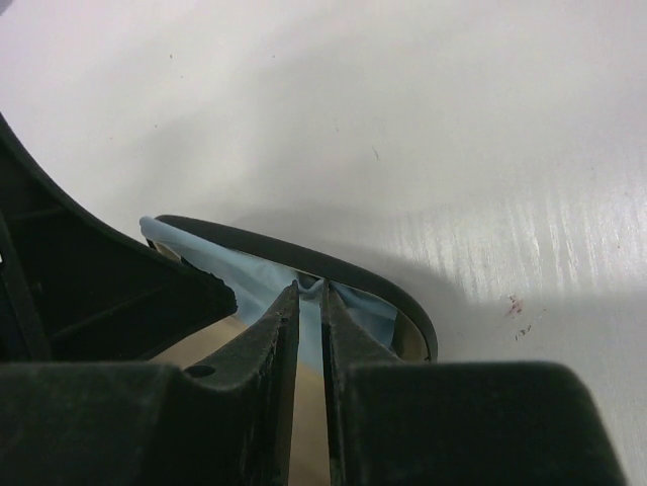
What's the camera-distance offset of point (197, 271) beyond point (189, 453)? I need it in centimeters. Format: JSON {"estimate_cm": 13.2}
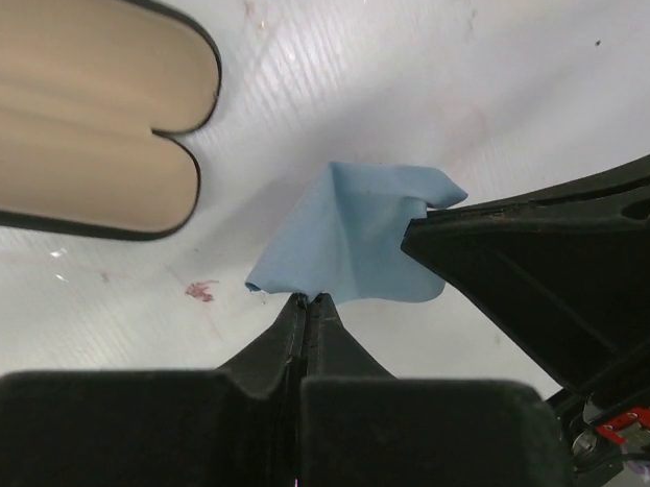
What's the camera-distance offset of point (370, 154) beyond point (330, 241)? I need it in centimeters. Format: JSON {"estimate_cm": 9.6}
